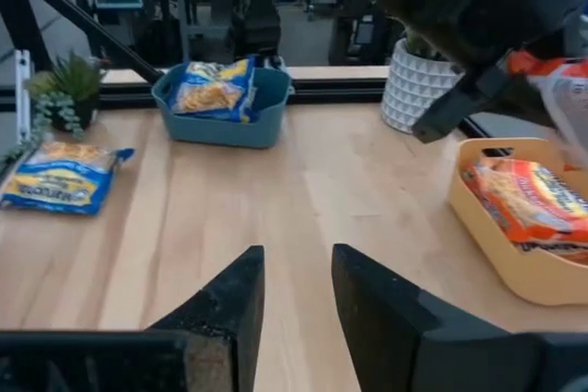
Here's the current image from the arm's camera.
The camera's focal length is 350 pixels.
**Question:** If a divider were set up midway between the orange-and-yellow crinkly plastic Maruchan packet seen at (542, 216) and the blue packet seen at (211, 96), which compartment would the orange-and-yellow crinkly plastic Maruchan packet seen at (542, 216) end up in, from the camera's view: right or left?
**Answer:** Right.

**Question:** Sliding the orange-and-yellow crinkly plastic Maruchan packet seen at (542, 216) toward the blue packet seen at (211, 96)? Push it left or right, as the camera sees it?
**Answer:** Left.

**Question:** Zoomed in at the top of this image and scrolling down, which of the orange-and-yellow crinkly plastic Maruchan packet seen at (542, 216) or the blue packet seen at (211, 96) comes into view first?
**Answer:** The blue packet.

